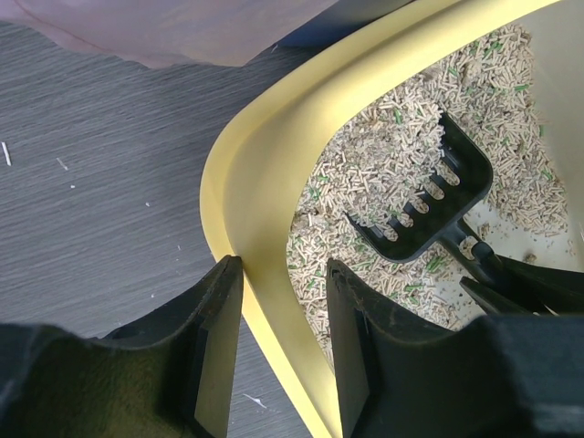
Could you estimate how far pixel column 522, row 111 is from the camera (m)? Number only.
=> 0.268
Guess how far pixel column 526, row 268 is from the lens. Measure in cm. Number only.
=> 24.2
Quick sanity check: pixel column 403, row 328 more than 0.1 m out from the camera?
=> no
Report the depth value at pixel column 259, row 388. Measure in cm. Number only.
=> 30.4
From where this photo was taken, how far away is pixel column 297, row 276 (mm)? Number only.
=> 266
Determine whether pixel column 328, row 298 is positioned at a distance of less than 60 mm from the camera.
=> no
